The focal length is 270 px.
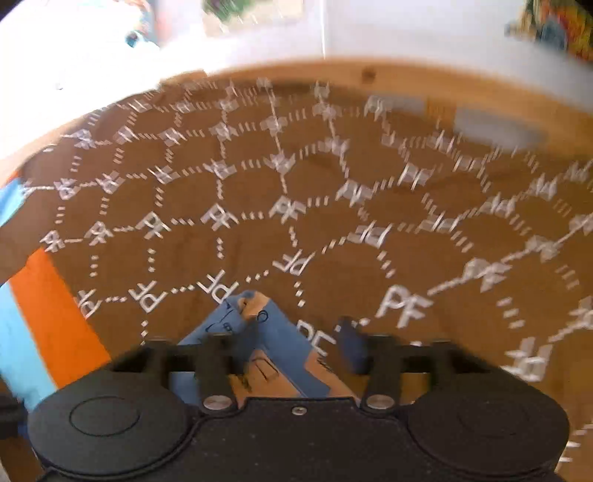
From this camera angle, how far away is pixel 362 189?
11.02 inches

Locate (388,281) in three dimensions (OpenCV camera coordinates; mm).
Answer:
(64, 19, 194)

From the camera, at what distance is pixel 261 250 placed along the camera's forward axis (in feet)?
0.839

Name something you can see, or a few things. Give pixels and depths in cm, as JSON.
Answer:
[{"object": "blanket", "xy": [334, 193], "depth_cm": 28.6}]

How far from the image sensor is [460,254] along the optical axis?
0.624ft

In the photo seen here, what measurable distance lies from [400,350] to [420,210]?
0.651 feet

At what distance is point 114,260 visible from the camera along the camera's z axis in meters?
0.235

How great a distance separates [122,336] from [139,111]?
32.5cm

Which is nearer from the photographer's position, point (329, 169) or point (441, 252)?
point (441, 252)

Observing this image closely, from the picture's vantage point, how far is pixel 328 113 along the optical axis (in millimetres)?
339

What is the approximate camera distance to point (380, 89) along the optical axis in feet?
1.090

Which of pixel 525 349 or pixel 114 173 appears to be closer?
pixel 525 349

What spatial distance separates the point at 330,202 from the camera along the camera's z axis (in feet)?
0.922

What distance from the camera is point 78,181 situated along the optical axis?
259 mm

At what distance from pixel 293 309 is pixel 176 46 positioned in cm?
72.0

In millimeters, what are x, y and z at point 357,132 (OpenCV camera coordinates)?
(71, -154, 318)

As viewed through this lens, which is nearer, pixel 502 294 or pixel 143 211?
pixel 502 294

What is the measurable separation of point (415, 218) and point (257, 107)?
0.286 m
